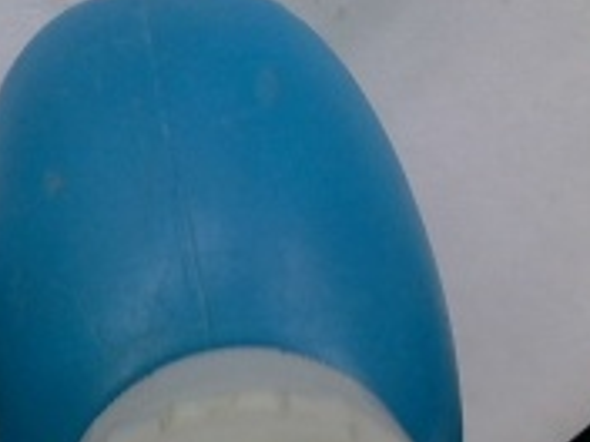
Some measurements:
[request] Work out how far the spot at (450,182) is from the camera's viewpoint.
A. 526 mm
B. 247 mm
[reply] B
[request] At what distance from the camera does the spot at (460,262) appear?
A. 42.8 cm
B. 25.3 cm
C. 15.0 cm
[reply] B
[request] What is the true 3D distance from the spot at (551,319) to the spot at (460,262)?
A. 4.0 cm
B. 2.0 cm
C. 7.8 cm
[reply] A
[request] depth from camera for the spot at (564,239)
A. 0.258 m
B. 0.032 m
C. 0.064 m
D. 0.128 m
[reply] A
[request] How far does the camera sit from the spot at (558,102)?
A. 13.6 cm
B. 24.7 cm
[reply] B
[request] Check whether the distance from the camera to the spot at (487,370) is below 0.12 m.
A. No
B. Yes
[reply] A
